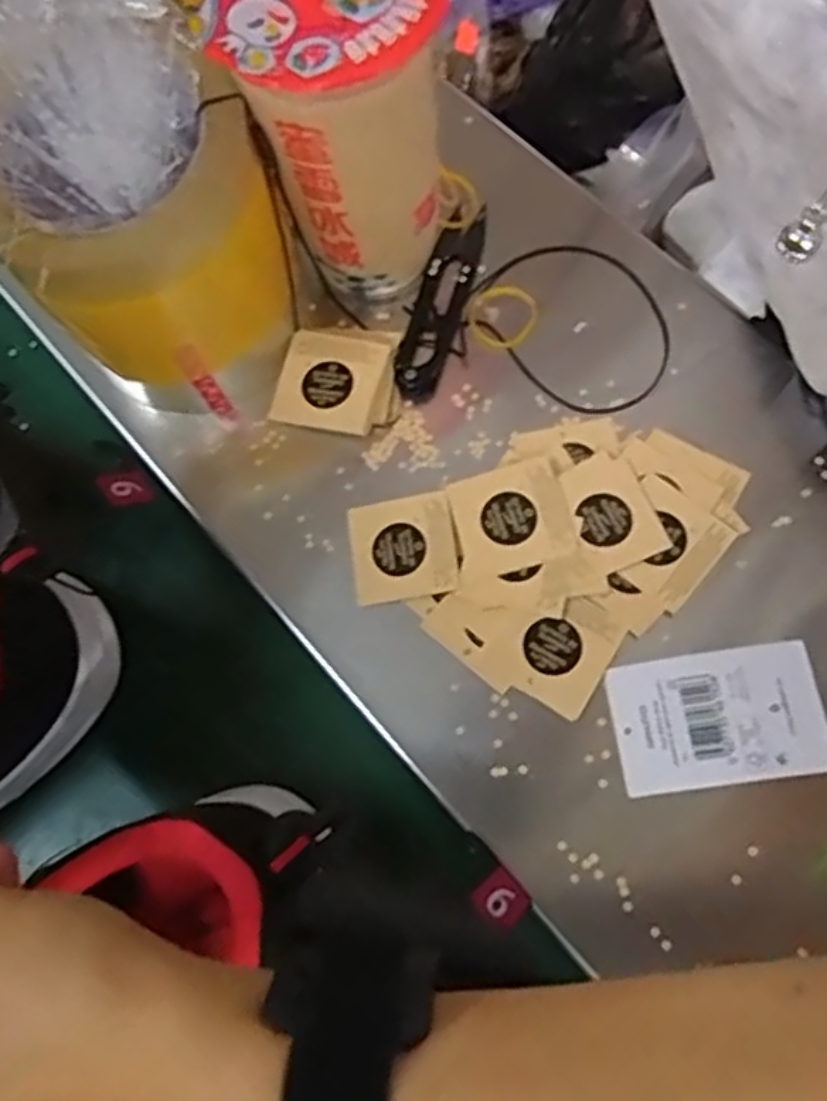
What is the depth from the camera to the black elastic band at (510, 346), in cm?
38.3
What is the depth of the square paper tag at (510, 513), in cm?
34.9
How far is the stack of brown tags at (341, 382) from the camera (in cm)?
37.1
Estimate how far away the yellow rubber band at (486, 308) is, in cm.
37.9
